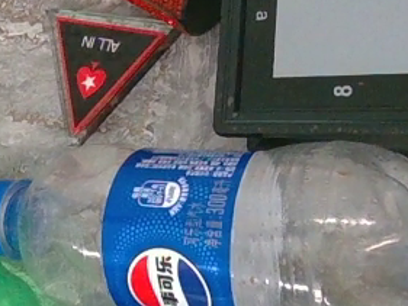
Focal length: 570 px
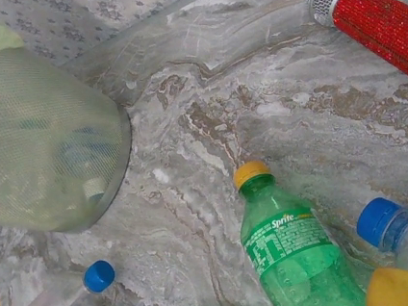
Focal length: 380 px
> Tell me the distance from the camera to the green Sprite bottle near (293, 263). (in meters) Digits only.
0.245
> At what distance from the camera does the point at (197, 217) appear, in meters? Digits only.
0.391
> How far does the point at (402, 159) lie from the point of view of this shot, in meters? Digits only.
0.281
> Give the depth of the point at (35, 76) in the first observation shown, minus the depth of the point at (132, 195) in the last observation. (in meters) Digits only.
-0.209
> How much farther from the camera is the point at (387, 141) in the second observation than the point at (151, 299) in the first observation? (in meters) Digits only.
0.121
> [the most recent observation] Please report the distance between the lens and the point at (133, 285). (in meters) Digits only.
0.421
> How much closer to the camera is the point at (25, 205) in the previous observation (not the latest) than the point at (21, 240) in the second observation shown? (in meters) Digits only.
0.446
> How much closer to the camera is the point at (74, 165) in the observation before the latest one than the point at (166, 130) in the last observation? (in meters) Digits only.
0.282
